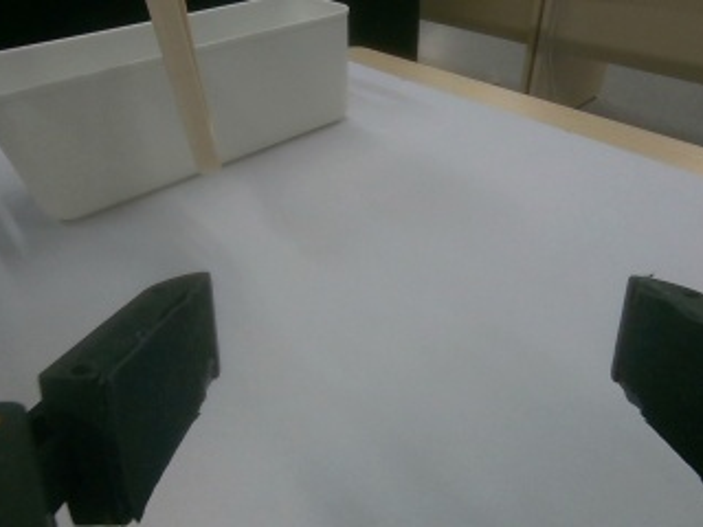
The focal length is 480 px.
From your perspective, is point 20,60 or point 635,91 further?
point 635,91

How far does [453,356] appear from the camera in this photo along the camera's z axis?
233mm

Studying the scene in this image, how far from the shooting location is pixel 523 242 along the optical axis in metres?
0.298

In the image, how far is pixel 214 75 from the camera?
34.5 centimetres

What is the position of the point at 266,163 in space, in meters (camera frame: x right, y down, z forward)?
(-0.068, -0.081, 0.390)

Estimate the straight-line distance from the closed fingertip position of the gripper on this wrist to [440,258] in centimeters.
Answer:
18.3

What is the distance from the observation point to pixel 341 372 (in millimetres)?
231

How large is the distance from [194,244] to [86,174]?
90mm

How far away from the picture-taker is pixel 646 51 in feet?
4.718

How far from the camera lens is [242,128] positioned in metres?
0.380

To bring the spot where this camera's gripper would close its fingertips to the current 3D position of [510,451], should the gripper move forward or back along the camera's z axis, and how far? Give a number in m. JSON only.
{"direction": "forward", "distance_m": 0.083}

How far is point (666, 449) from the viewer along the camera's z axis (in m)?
0.190

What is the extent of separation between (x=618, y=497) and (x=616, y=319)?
0.098 metres

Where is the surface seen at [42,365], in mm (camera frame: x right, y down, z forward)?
(-155, 51, 246)

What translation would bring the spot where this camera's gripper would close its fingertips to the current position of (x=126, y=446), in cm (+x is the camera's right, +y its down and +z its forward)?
(-4.4, 1.8, -4.6)

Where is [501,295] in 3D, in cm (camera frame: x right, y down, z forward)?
(8.4, 1.8, 26.3)

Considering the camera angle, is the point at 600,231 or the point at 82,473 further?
the point at 600,231

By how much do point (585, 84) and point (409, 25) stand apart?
1055 mm

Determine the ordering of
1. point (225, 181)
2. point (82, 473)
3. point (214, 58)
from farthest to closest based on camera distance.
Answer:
point (225, 181) → point (214, 58) → point (82, 473)

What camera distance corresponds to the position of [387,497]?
0.606 ft

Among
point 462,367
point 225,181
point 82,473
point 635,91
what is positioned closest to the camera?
point 82,473

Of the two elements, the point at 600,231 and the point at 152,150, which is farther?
the point at 152,150

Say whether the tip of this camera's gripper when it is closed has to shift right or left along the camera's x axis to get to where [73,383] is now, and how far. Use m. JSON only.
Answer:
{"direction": "left", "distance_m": 0.048}

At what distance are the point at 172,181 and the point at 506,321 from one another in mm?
265

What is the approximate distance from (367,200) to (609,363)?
0.188 meters

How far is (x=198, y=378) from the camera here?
0.088 m
